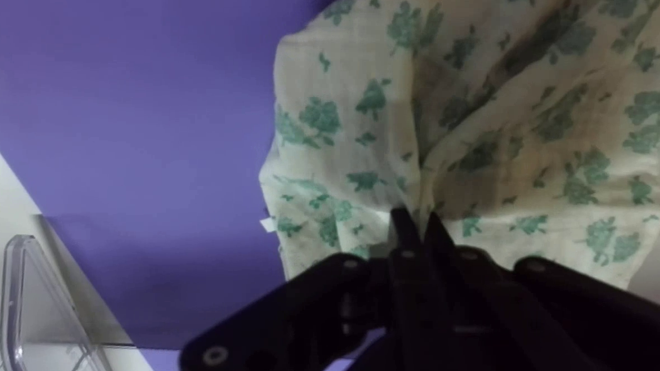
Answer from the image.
the spot at 19,66 distance to camera:
18.1 centimetres
the spot at 616,200–the spot at 588,135 distance:
2.8 centimetres
which nearer the spot at 307,199 vs the spot at 412,284:
The spot at 412,284
